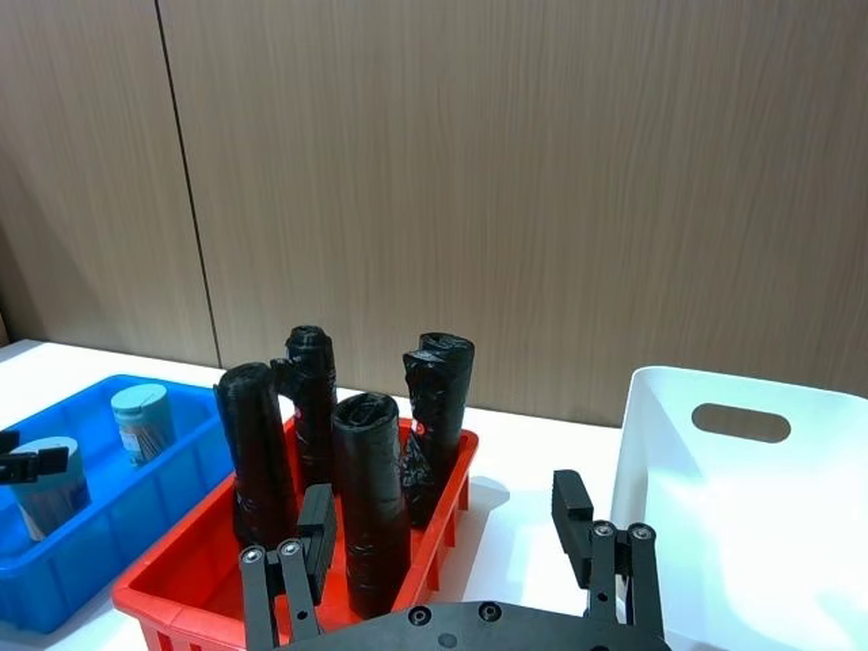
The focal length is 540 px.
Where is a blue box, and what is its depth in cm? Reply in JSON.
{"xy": [49, 577], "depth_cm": 36.0}
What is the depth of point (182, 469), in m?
0.47
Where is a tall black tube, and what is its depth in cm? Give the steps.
Location: (366, 417)
Endpoints: (343, 507), (403, 502)
Size in pixels = sqrt((403 - 343)^2 + (507 - 502)^2) = 60 px
Actual size: about 3.8 cm
Depth = focal length * actual size / size in pixels = 540 * 3.8 / 60 = 34.2 cm
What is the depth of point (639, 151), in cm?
49.7
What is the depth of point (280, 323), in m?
0.71
